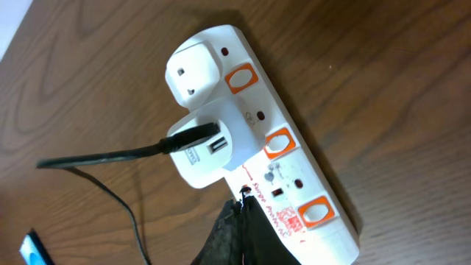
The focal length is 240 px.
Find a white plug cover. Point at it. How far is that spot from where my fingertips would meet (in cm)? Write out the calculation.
Where the fingertips would meet: pixel (232, 219), depth ≈ 9.5 cm
White plug cover: pixel (193, 69), depth ≈ 18.9 cm
Forward = object depth - fingertip depth = 18.9 - 9.5 = 9.4 cm
Right of the fingertips ≈ -3.1 cm
Down from the fingertips ≈ -8.4 cm
Straight-line distance = √(forward² + right² + down²) = √(9.4² + (-3.1)² + (-8.4)²) = 13.0 cm
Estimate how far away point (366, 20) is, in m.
0.158
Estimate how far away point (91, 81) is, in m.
0.293
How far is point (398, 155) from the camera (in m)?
0.161
